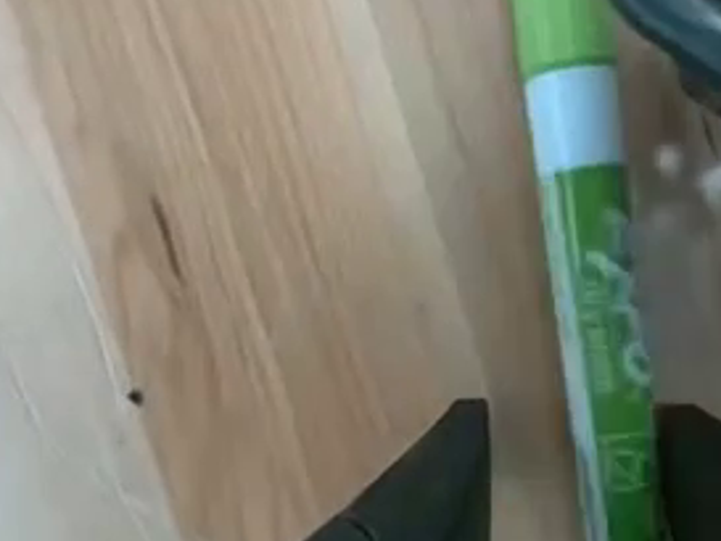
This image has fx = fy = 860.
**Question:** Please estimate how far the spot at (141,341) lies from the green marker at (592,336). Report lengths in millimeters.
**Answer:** 56 mm

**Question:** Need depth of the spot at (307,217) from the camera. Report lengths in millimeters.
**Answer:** 110 mm

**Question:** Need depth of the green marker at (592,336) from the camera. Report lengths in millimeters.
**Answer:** 96 mm

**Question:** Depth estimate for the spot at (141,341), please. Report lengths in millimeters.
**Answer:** 112 mm

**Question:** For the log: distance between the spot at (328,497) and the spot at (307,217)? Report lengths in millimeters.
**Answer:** 35 mm

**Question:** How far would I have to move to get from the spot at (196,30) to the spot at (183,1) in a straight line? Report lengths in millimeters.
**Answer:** 4 mm

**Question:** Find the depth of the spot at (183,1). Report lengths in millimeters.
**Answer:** 111 mm

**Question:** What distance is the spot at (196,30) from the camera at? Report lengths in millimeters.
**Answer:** 111 mm

